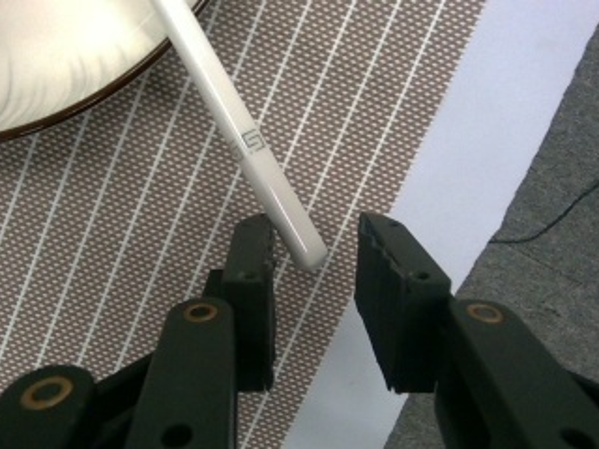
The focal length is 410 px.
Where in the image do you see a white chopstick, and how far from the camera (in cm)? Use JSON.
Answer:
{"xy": [259, 159], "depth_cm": 9.0}

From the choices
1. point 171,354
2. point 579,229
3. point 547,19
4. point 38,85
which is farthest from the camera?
point 579,229

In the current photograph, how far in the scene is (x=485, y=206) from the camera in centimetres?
13.9

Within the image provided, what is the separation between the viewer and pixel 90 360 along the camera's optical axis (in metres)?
0.136

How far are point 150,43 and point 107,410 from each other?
0.272ft

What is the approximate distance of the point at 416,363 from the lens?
79 mm

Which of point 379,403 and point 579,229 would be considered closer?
point 379,403

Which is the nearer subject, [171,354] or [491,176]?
[171,354]

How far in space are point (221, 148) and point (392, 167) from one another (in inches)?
2.19

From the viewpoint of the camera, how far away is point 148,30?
0.108 metres

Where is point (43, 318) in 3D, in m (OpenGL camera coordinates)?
(-0.087, -0.032, -0.133)

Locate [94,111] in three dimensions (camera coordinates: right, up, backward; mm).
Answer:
(-65, 36, -126)

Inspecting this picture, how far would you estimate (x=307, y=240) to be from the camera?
0.095 m

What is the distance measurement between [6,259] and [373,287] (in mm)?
120

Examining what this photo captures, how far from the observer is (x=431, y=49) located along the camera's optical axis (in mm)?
130

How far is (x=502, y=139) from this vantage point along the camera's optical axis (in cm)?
13.6

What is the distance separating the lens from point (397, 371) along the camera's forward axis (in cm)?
8.0

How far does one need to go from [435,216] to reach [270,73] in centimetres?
7.1
